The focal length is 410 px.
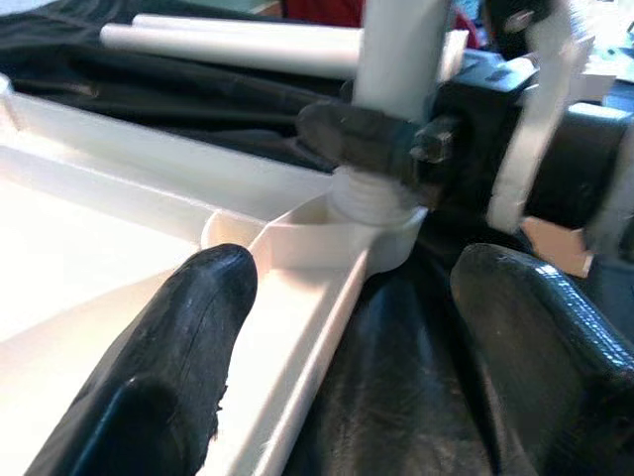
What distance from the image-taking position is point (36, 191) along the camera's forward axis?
0.243 meters

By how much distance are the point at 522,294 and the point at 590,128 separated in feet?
0.304

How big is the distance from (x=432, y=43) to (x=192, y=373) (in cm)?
13.1

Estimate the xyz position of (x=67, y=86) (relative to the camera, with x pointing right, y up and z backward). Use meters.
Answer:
(-0.223, 0.133, -0.349)

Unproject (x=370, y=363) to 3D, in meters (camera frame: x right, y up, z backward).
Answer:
(0.023, -0.057, -0.182)

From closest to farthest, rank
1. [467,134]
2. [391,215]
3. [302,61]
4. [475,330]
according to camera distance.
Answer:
1. [475,330]
2. [467,134]
3. [391,215]
4. [302,61]

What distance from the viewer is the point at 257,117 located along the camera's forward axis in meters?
0.327

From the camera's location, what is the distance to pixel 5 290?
0.192 m

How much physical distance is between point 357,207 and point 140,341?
14.0 centimetres

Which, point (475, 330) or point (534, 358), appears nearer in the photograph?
point (534, 358)

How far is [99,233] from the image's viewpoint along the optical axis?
0.716ft

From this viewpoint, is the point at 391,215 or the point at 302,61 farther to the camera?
the point at 302,61

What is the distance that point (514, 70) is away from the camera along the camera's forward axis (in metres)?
0.146

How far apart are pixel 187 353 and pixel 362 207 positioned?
0.446 ft

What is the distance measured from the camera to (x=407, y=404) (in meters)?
0.170

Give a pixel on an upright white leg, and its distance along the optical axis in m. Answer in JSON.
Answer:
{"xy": [401, 50], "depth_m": 0.140}

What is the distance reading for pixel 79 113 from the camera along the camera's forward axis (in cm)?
26.4

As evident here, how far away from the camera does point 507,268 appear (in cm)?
7.9

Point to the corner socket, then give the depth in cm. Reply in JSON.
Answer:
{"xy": [371, 223], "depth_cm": 19.2}
